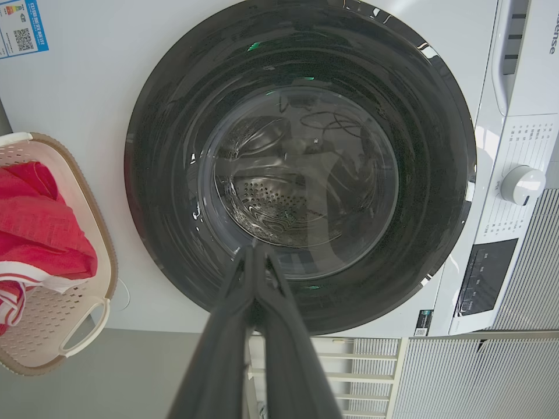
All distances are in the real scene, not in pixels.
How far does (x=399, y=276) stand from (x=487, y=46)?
305 millimetres

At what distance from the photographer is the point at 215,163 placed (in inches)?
16.20

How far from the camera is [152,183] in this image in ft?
1.234

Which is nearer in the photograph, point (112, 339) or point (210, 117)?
point (210, 117)

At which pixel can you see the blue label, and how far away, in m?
(9, 27), 0.324 m

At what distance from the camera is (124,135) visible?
37.9cm

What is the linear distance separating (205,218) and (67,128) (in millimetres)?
234

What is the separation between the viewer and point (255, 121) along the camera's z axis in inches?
15.12

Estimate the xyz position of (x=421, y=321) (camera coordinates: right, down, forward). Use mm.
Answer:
(244, 194, 508)

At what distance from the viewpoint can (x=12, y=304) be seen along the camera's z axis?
304mm

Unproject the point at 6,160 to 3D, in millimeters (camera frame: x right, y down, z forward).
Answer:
(-328, -58, 313)

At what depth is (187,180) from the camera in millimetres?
392

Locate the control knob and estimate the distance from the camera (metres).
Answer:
(522,185), 0.388 metres

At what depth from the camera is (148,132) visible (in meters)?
0.347

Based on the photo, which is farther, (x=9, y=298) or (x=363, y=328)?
(x=363, y=328)

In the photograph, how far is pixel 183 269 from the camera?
0.424m

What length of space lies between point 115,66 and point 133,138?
93 mm

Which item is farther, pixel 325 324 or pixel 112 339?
pixel 112 339

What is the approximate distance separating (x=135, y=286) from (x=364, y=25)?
1.700ft
